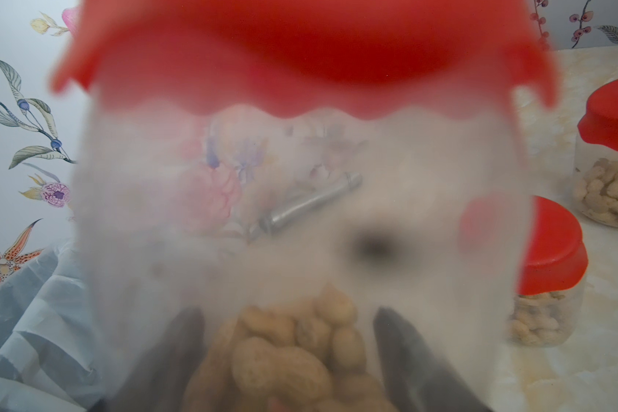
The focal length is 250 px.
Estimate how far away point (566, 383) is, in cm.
20.5
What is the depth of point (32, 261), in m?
0.281
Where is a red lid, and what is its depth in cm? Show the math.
Location: (554, 270)
Opposite edges: (550, 291), (565, 208)
Span in pixels = √((565 - 550)² + (291 - 208)²) = 84 px
True span ≈ 5.4 cm
Depth = focal length × true span / span in pixels = 250 × 5.4 / 84 = 16.1 cm
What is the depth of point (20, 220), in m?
0.382
